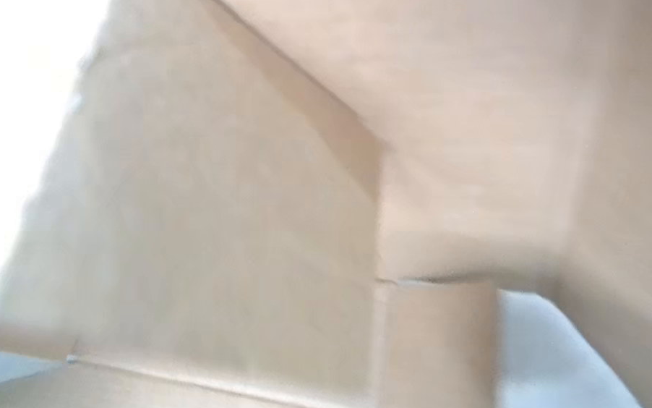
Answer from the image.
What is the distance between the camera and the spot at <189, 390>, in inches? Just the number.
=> 8.1
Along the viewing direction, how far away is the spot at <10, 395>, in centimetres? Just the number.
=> 23.2
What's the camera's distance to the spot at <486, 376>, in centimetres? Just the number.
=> 17.6
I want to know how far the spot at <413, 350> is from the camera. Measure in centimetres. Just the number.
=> 18.6
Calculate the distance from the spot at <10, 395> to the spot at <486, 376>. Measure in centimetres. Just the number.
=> 21.7
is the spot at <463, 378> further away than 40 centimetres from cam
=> no
